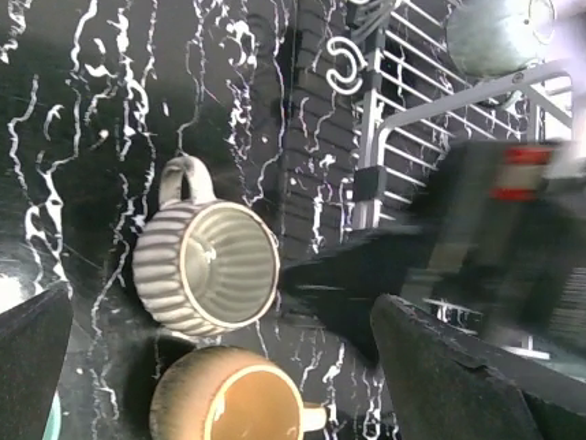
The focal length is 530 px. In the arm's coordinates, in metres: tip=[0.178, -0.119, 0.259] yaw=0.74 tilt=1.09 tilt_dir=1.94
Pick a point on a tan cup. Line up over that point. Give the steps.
Tan cup: at (231, 418)
Where the gripper would land: (11, 301)
Error right in the image ≈ 0.156 m
Error up in the image ≈ -0.087 m
Image right, in the arm's axes = (cos(yaw), sin(yaw)) = (cos(0.74), sin(0.74)) = (0.738, 0.674)
Image up, in the arm's axes = (-sin(yaw), cos(yaw)) = (-0.674, 0.738)
Move = error right × image right + error up × image up = 0.156 × (0.738, 0.674) + (-0.087) × (-0.674, 0.738) = (0.174, 0.041) m
Goal = tip + move = (0.178, -0.119) + (0.174, 0.041) = (0.352, -0.078) m
Length of the move = √(0.174² + 0.041²) = 0.179 m
Lined up already (within 0.02 m)? 0.179 ≥ 0.02, so no
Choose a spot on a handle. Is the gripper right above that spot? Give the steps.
Handle: at (182, 168)
Where the gripper would land: (11, 301)
Error right in the image ≈ 0.095 m
Error up in the image ≈ 0.093 m
Image right, in the arm's axes = (cos(yaw), sin(yaw)) = (cos(0.74), sin(0.74)) = (0.738, 0.674)
Image up, in the arm's axes = (-sin(yaw), cos(yaw)) = (-0.674, 0.738)
Move = error right × image right + error up × image up = 0.095 × (0.738, 0.674) + 0.093 × (-0.674, 0.738) = (0.007, 0.133) m
Goal = tip + move = (0.178, -0.119) + (0.007, 0.133) = (0.185, 0.014) m
Length of the move = √(0.007² + 0.133²) = 0.133 m
Lined up (within 0.02 m)? 0.133 ≥ 0.02, so no
